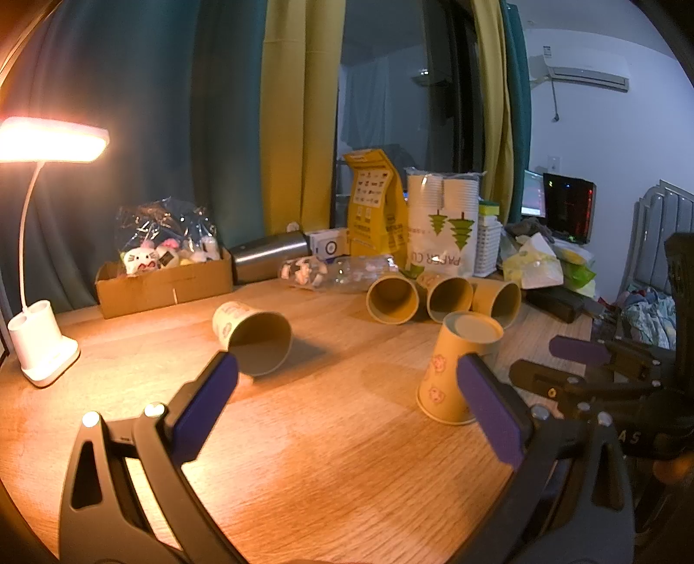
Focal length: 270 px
Prompt: distance from camera to the surface at (477,269)? A rough figure will do. Spell it out.
Response: Fifty-two centimetres.

Prompt: distance from camera to the surface at (469,295)? A rough figure will do. Spell it out.
Response: Thirty-six centimetres.

Prompt: distance from camera to the surface at (410,234)? A rough figure will do. Spell it out.
Response: Fifty-one centimetres.

Prompt: distance from camera to the surface at (292,232)? A rough figure will do. Spell it out.
Response: Fifty-three centimetres.

Prompt: distance from camera to the surface at (398,407)? A rough figure will do. Spell it out.
Response: Twenty-two centimetres.

Prompt: distance from camera to the surface at (270,492)? A rough figure will do. Spell it out.
Response: Thirteen centimetres.

Prompt: What's the camera depth reading for the surface at (538,408)? A rough figure will do. Spell it out.
Response: Six centimetres.

Prompt: How far are the surface at (398,407) and the surface at (270,492) from each other? A rough figure will do. Spell it out.
Response: Thirteen centimetres.

